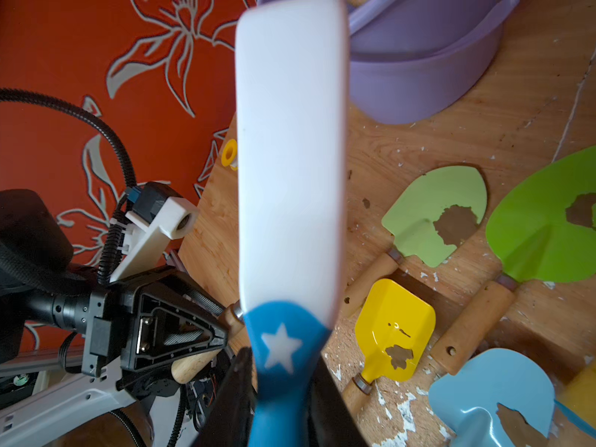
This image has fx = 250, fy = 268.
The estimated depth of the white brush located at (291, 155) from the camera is 64 millimeters.
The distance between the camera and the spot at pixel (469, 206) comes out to 258 millimeters.
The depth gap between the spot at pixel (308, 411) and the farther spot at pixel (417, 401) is 190 millimeters.
